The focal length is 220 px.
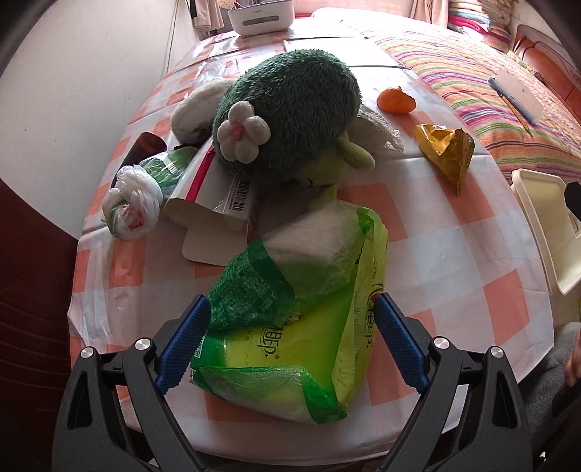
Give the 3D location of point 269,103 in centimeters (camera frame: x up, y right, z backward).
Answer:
(6.9, -1.1, -9.9)

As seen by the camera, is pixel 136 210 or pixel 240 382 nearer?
pixel 240 382

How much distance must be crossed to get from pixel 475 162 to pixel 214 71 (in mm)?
493

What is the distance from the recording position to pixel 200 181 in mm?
147

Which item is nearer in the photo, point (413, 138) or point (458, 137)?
point (458, 137)

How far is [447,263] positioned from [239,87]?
191mm

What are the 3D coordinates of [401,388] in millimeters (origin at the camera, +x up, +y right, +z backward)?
(-99, 73, -111)

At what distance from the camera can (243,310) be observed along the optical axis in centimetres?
11.9

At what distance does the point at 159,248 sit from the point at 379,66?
446 mm

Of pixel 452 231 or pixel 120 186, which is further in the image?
pixel 452 231

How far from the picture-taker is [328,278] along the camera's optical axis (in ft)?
0.374

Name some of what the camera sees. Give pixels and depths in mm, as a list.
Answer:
- tabletop [454, 254]: 145 mm

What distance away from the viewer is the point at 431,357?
6.4 cm

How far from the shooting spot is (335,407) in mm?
83

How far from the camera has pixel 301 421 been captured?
0.090 m

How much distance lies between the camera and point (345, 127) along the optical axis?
4.90 inches

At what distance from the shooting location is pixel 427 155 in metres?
0.185

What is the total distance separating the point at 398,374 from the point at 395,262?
8.0cm
